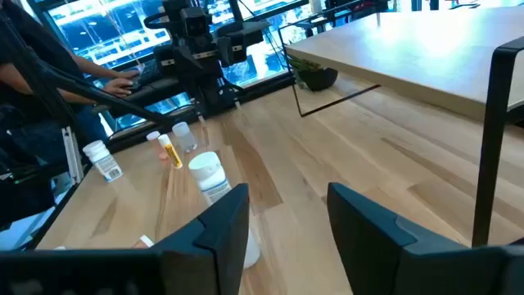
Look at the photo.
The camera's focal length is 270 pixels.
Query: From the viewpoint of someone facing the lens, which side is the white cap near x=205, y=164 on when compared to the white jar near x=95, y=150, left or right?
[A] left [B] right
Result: A
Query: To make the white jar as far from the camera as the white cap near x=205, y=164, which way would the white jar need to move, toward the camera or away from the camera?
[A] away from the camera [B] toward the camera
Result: B
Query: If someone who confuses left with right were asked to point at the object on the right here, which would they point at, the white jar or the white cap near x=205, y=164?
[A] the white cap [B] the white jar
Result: B
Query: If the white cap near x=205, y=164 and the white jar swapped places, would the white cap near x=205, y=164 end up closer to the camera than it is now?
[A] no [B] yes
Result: A
